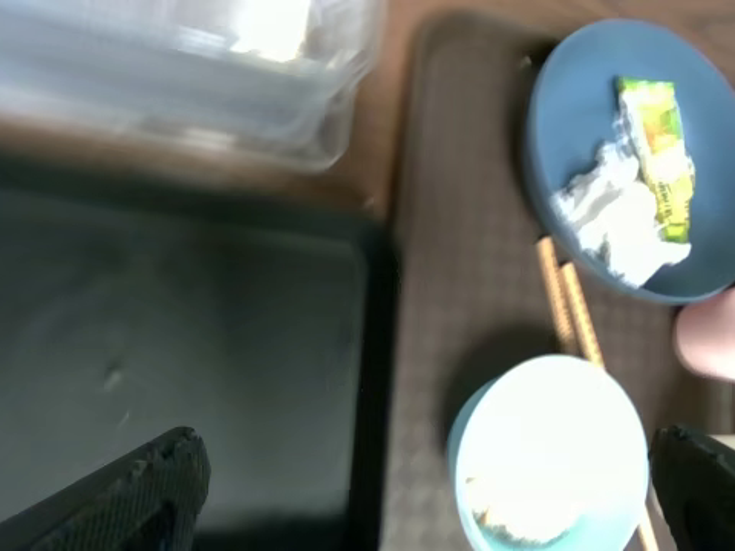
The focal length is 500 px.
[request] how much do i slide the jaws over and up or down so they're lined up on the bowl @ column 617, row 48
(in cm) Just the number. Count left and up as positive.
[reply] -14.2, +6.3
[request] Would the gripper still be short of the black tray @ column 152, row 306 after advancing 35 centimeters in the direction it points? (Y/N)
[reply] N
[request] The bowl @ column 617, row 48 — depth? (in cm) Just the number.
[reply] 36.5
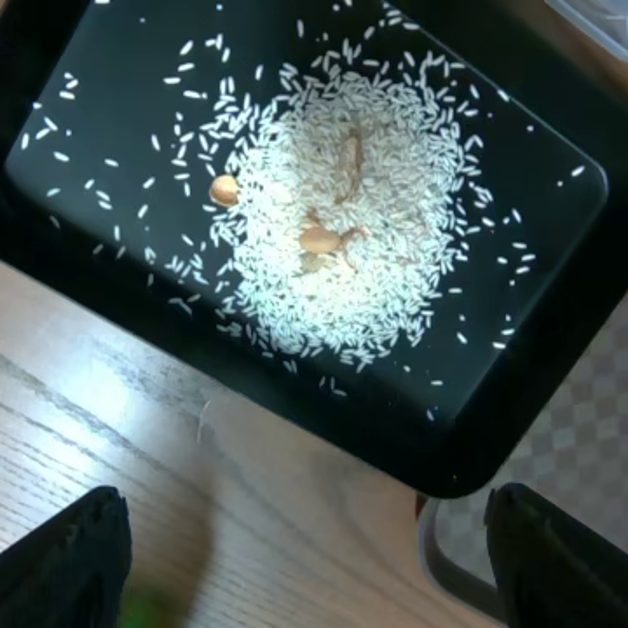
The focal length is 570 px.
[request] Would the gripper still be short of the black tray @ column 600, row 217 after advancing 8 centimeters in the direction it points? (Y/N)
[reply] Y
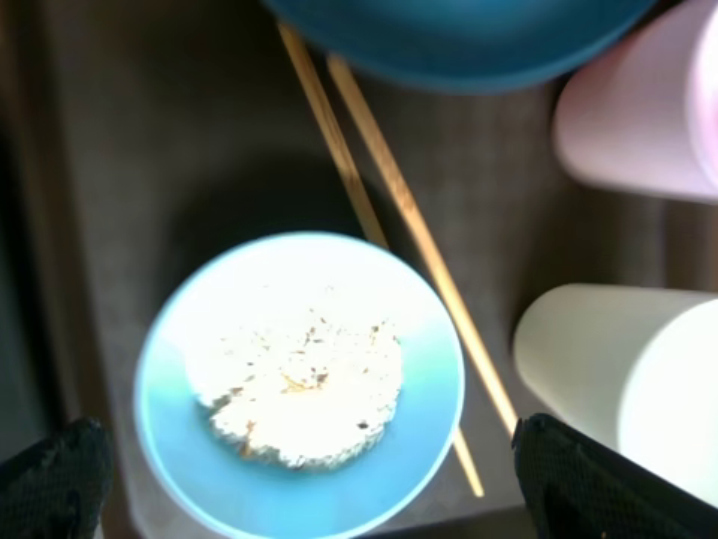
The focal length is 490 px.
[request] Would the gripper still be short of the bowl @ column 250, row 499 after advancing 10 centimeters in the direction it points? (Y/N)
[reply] N
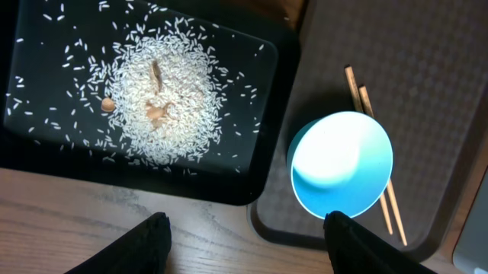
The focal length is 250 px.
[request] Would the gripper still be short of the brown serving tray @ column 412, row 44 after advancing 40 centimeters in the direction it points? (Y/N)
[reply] N
